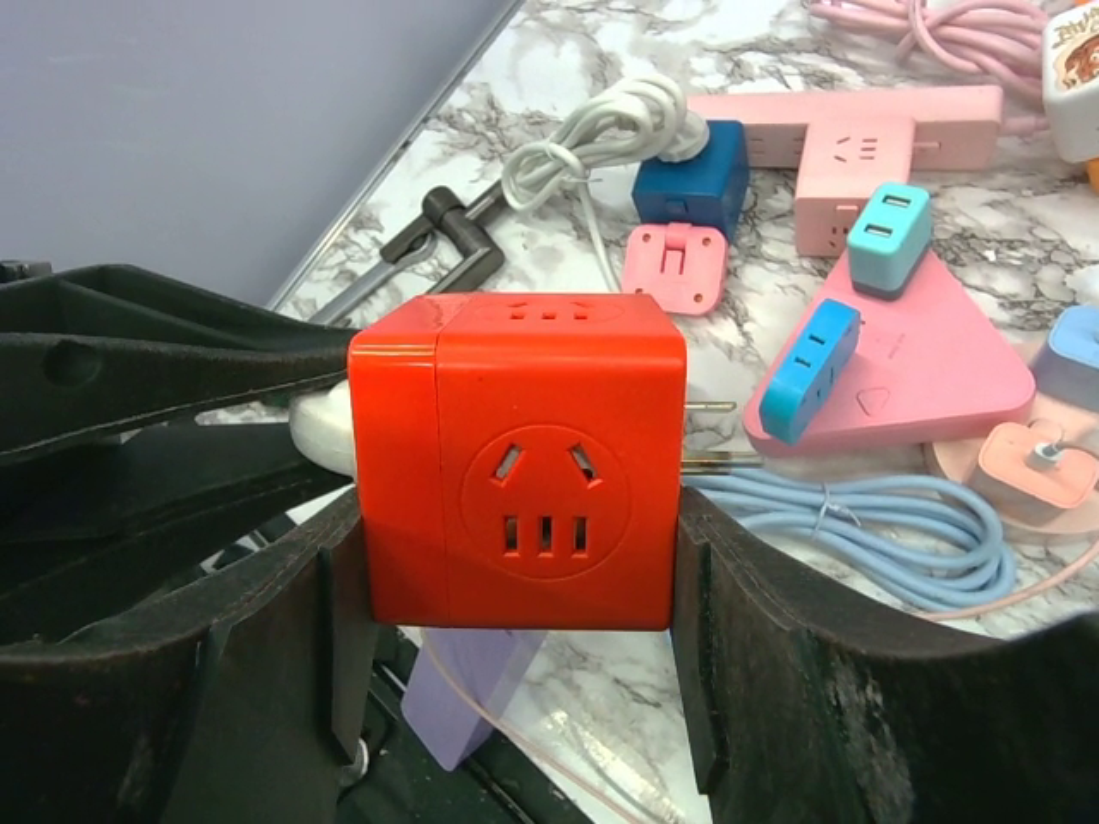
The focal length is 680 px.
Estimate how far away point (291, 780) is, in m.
0.092
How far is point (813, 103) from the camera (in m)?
0.416
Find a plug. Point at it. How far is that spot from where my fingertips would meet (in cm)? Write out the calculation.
Where the fingertips would meet: pixel (526, 504), depth ~ 14.9 cm
Plug: pixel (802, 381), depth ~ 29.9 cm
Ahead = object depth - fingertip depth = 29.9 - 14.9 = 15.0 cm
Right of the fingertips ~ 11.6 cm
Down from the fingertips ~ -3.5 cm
Total distance = sqrt(ahead**2 + right**2 + down**2) = sqrt(15.0**2 + 11.6**2 + (-3.5)**2) = 19.3 cm
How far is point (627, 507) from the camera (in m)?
0.119
